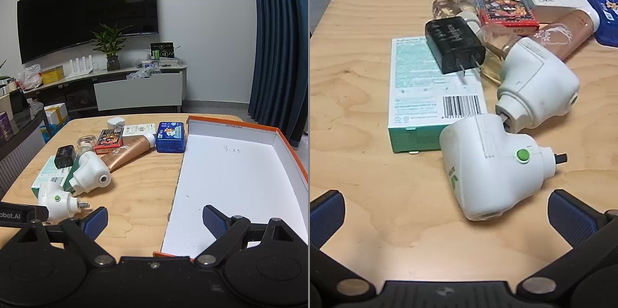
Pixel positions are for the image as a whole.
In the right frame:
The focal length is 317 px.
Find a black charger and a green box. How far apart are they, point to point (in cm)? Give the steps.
Black charger: at (453, 43), depth ≈ 23.3 cm
Green box: at (423, 90), depth ≈ 23.1 cm
Difference across the image ≈ 4.2 cm
Depth difference = 23.3 − 23.1 = 0.2 cm
Total distance = √(difference across the image² + depth difference²) = √(4.2² + 0.2²) = 4.2 cm
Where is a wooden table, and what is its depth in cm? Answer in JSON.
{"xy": [347, 68], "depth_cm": 29.0}
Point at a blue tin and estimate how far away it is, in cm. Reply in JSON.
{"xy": [613, 16], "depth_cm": 31.1}
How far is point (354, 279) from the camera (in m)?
0.06
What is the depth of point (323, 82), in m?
0.28
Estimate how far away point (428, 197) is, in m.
0.21
